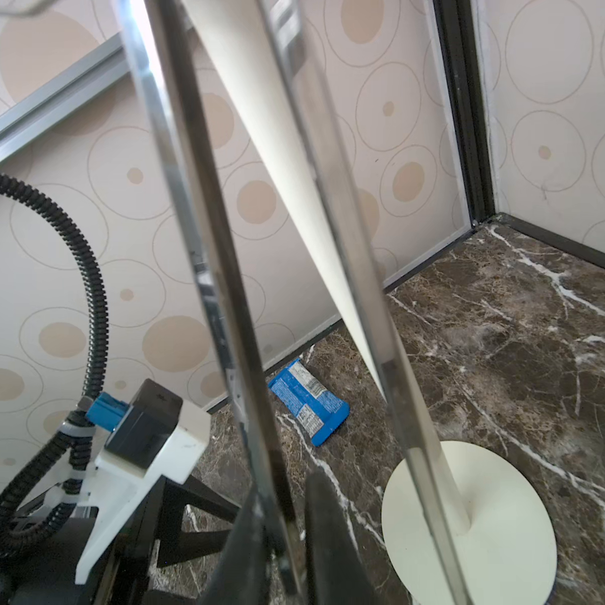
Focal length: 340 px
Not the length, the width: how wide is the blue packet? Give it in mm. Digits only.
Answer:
55
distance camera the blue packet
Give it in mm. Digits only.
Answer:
443
